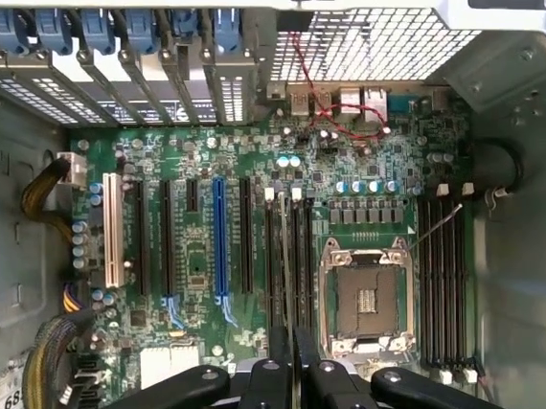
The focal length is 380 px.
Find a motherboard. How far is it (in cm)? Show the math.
Location: (217, 235)
Edges: (74, 266), (469, 226)
Size in the image = √((469 − 74)² + (266 − 226)²) = 397 px
Real size ≈ 31.9 cm
Depth = focal length × real size ÷ size in the image = 380 × 31.9 ÷ 397 = 30.5 cm
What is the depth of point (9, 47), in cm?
17.8
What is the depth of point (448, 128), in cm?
31.1
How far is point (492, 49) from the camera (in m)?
0.208
